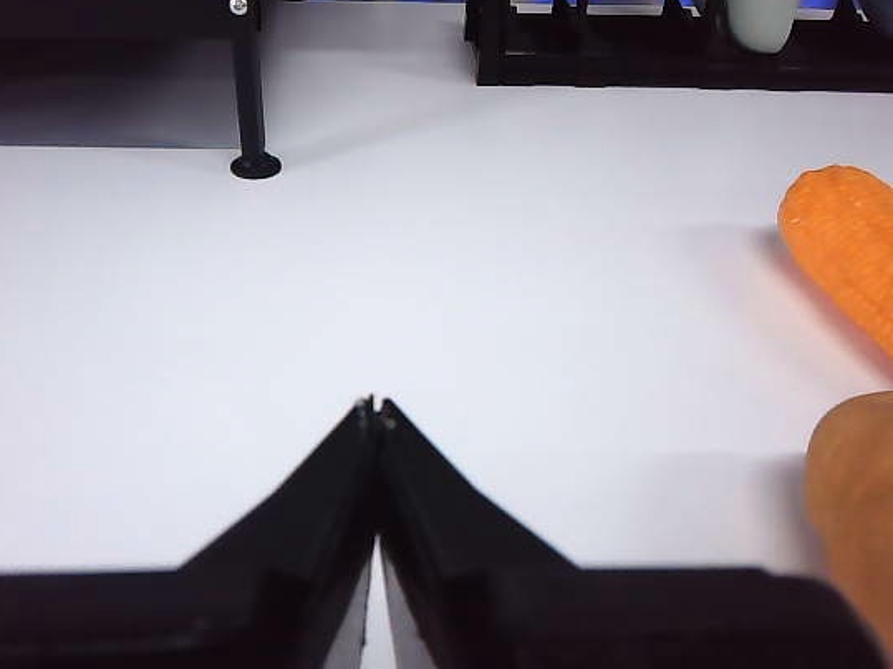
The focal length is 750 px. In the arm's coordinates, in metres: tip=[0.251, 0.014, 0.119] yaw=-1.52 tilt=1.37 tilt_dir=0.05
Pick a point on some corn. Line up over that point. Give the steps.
Corn: pixel (844, 249)
Spot straight below the gripper: below the image
Error right in the image ≈ 0.194 m
Error up in the image ≈ 0.170 m
Image right, in the arm's axes = (cos(yaw), sin(yaw)) = (cos(-1.52), sin(-1.52)) = (0.051, -0.999)
Image up, in the arm's axes = (-sin(yaw), cos(yaw)) = (0.999, 0.051)
Move = error right × image right + error up × image up = 0.194 × (0.051, -0.999) + 0.170 × (0.999, 0.051) = (0.180, -0.185) m
Target = tip + move = (0.251, 0.014) + (0.180, -0.185) = (0.431, -0.171) m
Length of the move = √(0.180² + (-0.185)²) = 0.258 m
Already lined up (within 0.02 m)? 0.258 ≥ 0.02, so no
